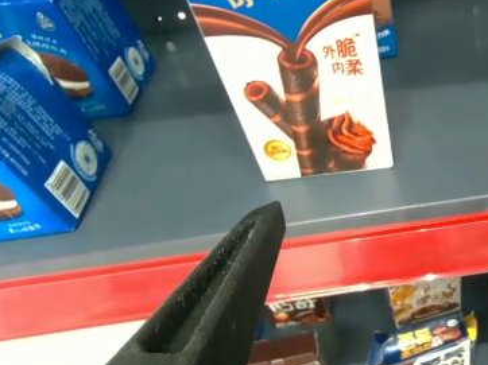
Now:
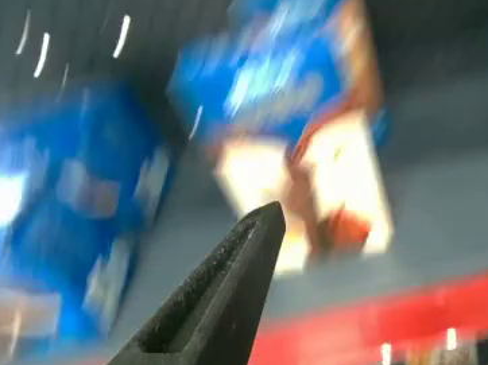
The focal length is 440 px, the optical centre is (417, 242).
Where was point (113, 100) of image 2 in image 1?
out of view
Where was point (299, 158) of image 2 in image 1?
[300, 51]
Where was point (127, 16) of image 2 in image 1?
out of view
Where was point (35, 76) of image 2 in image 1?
out of view
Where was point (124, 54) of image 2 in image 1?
out of view
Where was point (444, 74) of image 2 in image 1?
out of view
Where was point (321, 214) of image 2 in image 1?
[319, 122]
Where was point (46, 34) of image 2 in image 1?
out of view
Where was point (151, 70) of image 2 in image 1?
out of view
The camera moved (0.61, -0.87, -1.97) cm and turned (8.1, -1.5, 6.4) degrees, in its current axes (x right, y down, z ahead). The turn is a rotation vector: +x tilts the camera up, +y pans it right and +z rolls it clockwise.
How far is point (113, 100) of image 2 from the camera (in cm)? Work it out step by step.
Match in image 1: out of view, so can't triangulate
Depth ~ 35.0 cm
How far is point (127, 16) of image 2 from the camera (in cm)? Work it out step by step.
Match in image 1: out of view, so can't triangulate
Depth ~ 37.3 cm
